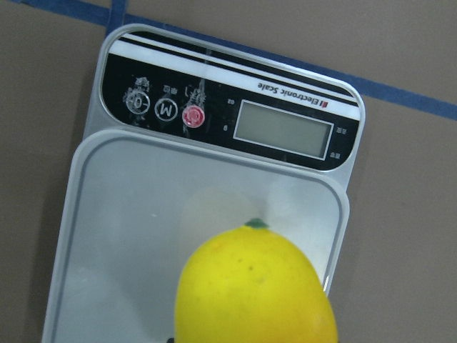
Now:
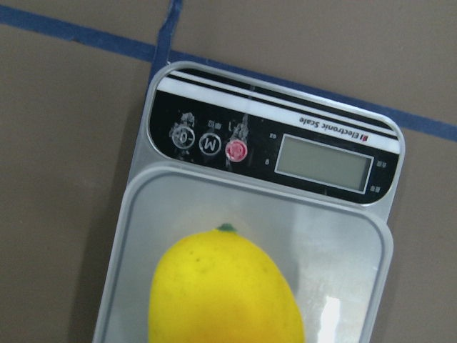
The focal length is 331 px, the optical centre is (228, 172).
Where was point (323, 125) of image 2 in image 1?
[282, 91]
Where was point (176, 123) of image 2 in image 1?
[129, 88]
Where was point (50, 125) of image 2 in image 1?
[1, 91]
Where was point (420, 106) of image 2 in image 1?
[383, 73]
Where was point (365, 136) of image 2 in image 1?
[325, 103]
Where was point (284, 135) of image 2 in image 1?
[242, 101]
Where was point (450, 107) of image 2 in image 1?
[414, 75]
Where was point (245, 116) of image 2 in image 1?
[202, 81]
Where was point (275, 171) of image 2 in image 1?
[234, 137]
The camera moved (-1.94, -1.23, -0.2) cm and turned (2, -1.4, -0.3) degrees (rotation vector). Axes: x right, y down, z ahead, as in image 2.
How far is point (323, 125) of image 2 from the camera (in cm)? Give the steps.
In image 1: (282, 91)
Lens distortion: small
Without the rotation = (282, 91) rotated by (-2, 1.4, 0.3) degrees = (290, 103)
Shift in x = 290 - 323 = -33 px
Pixels from centre = 290 - 228 = 62 px
Depth = (focal length * move right - pixels from centre * move ahead) / shift = (331 * (-1.94) - 62 * (-0.2)) / (-33) = (-642.14 - (-12.4)) / (-33) = -629.74 / (-33) = 19.1 cm
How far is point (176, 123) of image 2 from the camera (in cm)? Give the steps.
In image 1: (129, 88)
Lens distortion: small
Without the rotation = (129, 88) rotated by (-2, 1.4, 0.3) degrees = (139, 100)
Shift in x = 139 - 176 = -37 px
Pixels from centre = 139 - 228 = -89 px
Depth = (focal length * move right - pixels from centre * move ahead) / shift = (331 * (-1.94) - (-89) * (-0.2)) / (-37) = (-642.14 - 17.8) / (-37) = -659.94 / (-37) = 17.8 cm
